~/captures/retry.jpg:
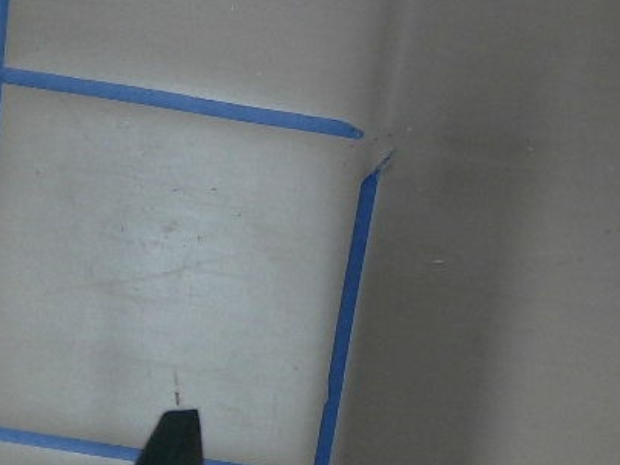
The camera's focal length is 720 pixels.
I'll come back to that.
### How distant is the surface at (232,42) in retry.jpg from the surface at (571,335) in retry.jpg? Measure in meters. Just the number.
0.281

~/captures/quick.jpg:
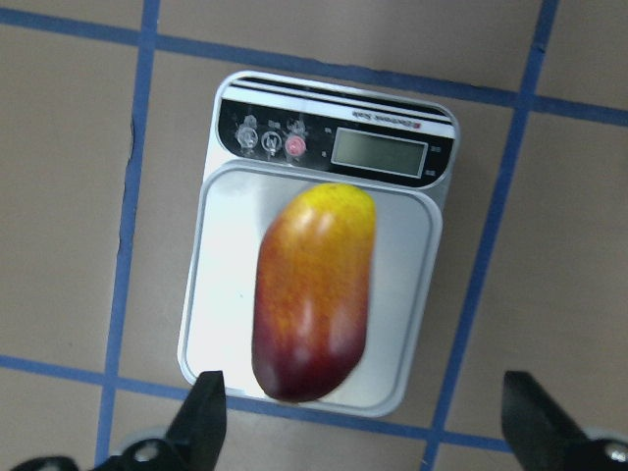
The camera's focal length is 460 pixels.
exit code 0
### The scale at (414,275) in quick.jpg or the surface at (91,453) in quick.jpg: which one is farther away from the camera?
surface at (91,453) in quick.jpg

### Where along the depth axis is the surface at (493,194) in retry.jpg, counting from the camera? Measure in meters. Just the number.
0.436

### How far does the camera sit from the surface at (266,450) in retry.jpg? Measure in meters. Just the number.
0.486

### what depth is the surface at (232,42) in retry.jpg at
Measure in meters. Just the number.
0.423

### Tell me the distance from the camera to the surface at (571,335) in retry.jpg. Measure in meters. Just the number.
0.456

